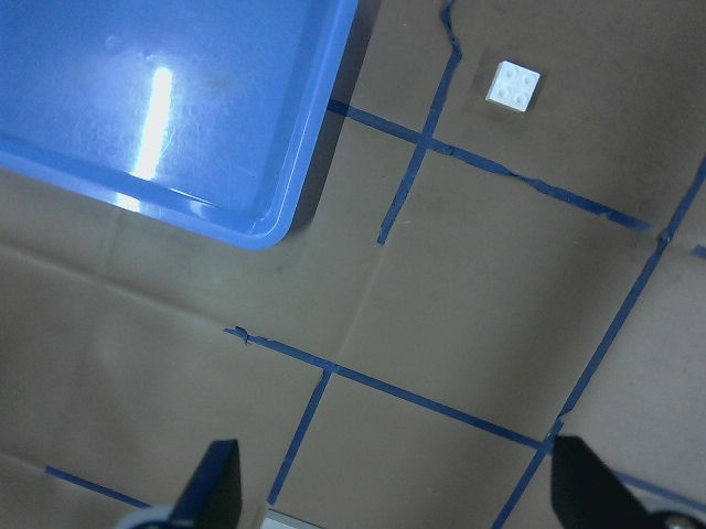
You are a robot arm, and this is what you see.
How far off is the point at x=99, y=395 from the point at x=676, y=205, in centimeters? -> approximately 60.2 centimeters
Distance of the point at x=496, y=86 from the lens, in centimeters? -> approximately 42.0 centimeters
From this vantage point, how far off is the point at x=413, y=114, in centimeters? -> approximately 45.0 centimeters
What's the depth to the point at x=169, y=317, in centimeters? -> approximately 51.6 centimeters
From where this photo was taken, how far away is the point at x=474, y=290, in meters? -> approximately 0.488 meters
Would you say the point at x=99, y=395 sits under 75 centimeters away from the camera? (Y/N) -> Y
